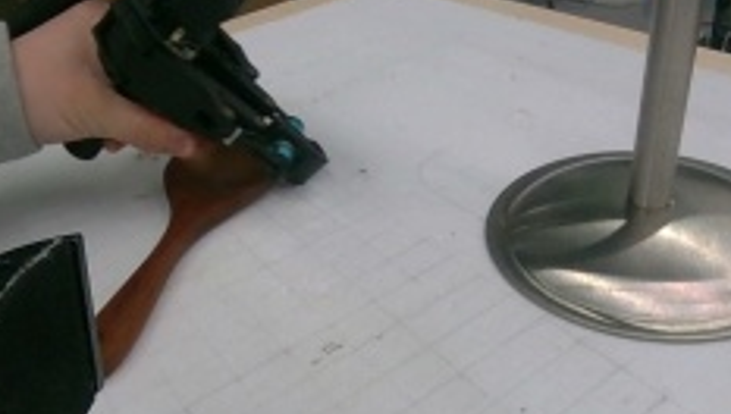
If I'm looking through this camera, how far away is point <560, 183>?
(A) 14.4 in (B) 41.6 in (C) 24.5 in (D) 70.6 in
A
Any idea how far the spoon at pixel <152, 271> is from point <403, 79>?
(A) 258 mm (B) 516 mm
A
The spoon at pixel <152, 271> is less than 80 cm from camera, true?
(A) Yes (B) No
A
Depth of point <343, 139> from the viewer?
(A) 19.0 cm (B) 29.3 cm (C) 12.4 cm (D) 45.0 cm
D
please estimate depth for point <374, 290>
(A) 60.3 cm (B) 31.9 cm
B
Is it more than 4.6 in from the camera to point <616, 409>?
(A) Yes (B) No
A
